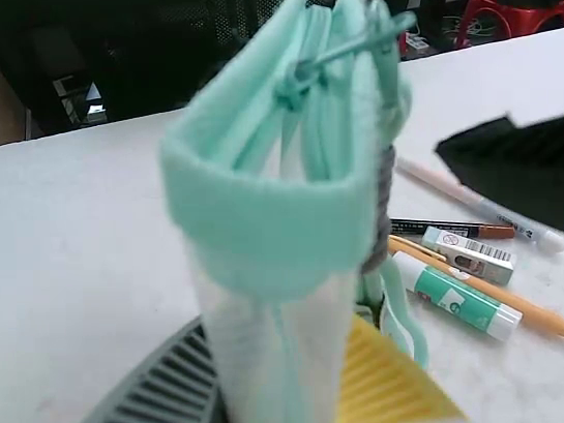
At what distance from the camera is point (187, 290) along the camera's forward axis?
309mm

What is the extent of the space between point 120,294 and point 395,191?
213 mm

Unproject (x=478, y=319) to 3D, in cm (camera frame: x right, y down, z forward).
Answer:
(11.1, 6.1, 26.3)

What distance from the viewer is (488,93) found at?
45.5 centimetres

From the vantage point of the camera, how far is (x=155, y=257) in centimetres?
33.3

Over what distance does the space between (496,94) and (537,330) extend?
0.27 m

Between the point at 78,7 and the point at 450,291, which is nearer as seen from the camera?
the point at 450,291

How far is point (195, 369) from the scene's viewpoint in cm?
12.1

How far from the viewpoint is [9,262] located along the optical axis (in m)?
0.34

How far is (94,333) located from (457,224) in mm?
249

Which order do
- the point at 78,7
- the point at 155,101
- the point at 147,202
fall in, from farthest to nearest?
1. the point at 155,101
2. the point at 78,7
3. the point at 147,202

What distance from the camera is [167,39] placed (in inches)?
22.49

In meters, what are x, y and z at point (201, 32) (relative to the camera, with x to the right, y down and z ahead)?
(-0.098, -0.219, 0.574)

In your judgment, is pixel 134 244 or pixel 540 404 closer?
pixel 540 404

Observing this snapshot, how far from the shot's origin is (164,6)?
0.54 meters

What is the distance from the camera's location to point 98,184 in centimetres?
39.9
